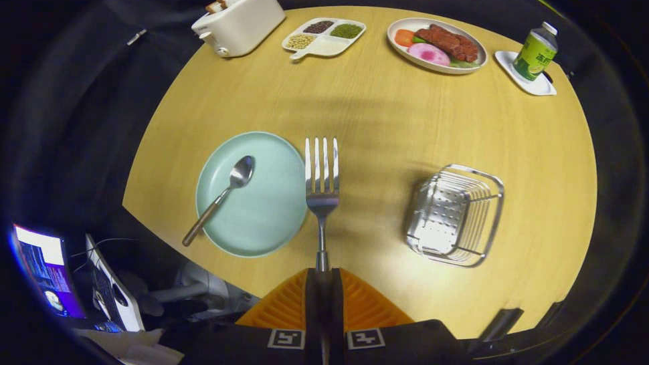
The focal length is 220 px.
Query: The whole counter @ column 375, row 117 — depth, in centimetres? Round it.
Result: 31 centimetres
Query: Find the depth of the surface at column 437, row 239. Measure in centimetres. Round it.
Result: 24 centimetres
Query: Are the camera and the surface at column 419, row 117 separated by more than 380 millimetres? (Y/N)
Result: N
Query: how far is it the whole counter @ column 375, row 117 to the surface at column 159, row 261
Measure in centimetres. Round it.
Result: 140 centimetres
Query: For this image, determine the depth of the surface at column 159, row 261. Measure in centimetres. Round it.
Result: 95 centimetres
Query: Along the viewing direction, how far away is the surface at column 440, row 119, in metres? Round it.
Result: 0.28 metres
